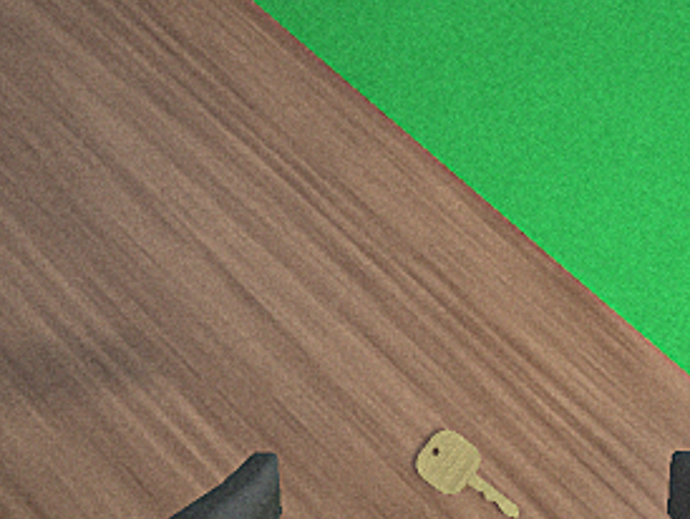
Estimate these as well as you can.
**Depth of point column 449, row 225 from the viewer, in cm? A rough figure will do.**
38 cm.

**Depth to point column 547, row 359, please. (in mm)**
339 mm.

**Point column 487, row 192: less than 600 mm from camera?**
No.

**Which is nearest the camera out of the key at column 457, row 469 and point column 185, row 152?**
The key at column 457, row 469.

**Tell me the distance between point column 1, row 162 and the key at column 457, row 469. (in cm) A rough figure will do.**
31 cm.

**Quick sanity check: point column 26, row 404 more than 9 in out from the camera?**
Yes.

